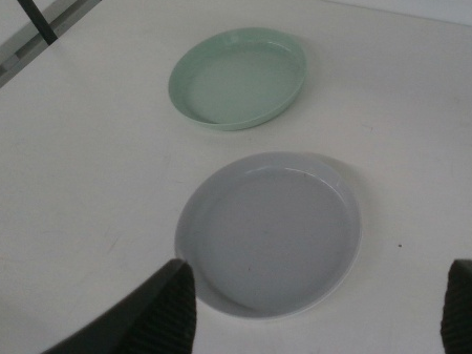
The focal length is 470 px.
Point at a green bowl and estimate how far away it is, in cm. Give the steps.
Position in the image: (238, 78)
Edges: (172, 101), (304, 57)
Size in the image = sqrt((304 - 172)^2 + (101 - 57)^2) = 139 px
Actual size: about 18.1 cm
Depth = focal length * actual size / size in the image = 470 * 18.1 / 139 = 61.2 cm
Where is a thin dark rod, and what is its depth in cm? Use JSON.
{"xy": [27, 6], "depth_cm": 73.7}
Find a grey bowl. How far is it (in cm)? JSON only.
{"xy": [272, 231], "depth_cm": 47.6}
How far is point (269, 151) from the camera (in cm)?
52.4
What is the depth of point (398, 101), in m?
0.56
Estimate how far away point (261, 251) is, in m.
0.47
